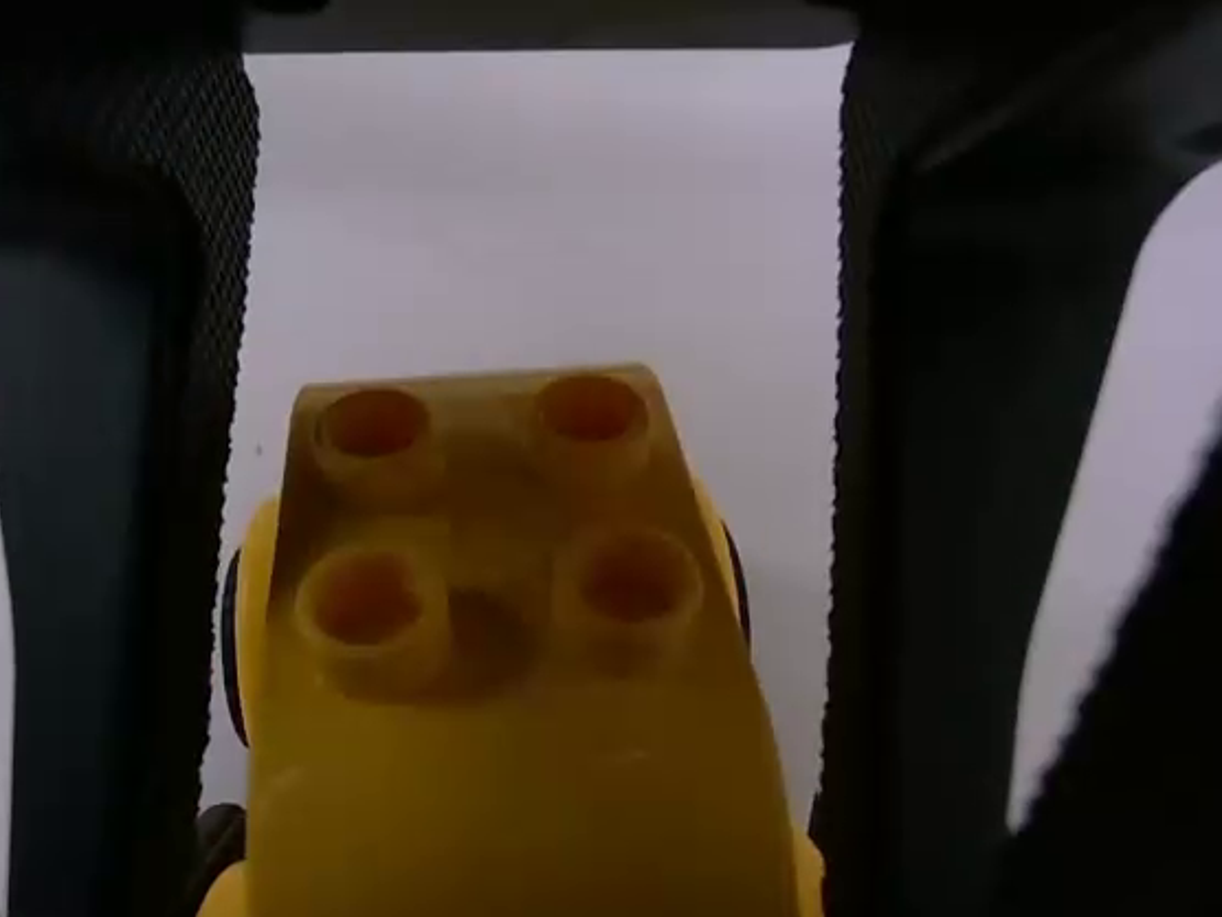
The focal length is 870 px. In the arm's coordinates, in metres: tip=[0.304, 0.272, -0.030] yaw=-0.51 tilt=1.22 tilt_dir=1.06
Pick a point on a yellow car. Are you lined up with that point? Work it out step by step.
Yellow car: pixel (519, 812)
Going straight down, the gripper lands at: (527, 849)
Offset right in the picture ≈ -0.002 m
Offset up in the picture ≈ -0.014 m (measured parallel to the ground, though from here the point appears above the landing spot)
Picture right, in the arm's axes = (cos(yaw), sin(yaw)) = (cos(-0.51), sin(-0.51)) = (0.873, -0.488)
Picture up, in the arm's axes = (-sin(yaw), cos(yaw)) = (0.488, 0.873)
Move = offset right * picture right + offset up * picture up = -0.002 * (0.873, -0.488) + (-0.014) * (0.488, 0.873) = (-0.009, -0.011) m
Goal = tip + move = (0.304, 0.272) + (-0.009, -0.011) = (0.295, 0.261) m
Length of the move = sqrt((-0.009)^2 + (-0.011)^2) = 0.014 m
Lined up (within 0.02 m)? 0.014 < 0.02, so yes
